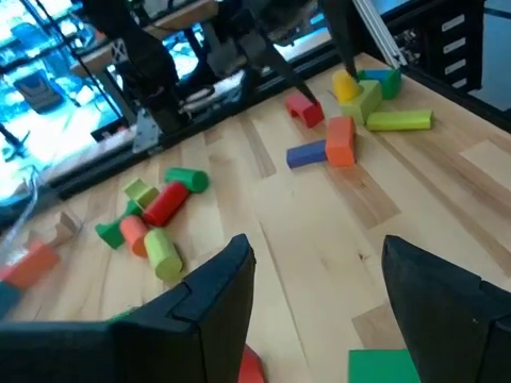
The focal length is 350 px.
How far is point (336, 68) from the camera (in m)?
0.60
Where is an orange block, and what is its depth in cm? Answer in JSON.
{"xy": [341, 123], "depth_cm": 41.7}
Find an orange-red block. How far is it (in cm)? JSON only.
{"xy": [132, 228], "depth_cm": 42.0}
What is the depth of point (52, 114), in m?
3.83
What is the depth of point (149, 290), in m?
0.37
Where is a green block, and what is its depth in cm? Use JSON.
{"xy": [192, 177], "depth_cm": 45.7}
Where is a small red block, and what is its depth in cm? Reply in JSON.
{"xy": [302, 110], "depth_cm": 47.7}
